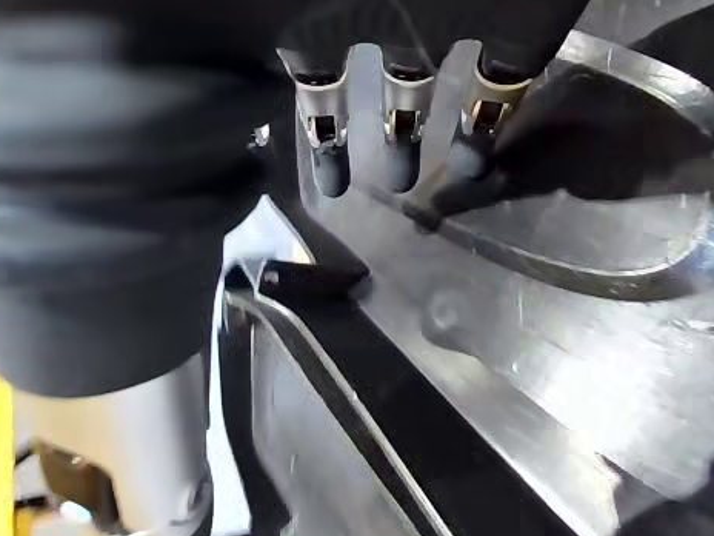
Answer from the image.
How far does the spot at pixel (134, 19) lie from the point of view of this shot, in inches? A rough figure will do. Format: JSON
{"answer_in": 2}
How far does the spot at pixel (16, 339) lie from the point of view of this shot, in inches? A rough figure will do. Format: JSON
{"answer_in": 3}
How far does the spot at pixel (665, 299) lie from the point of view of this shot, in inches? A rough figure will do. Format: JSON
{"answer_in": 5}
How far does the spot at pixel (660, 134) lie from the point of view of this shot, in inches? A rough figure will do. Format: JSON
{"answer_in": 5}
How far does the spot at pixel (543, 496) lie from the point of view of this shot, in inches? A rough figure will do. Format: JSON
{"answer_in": 6}
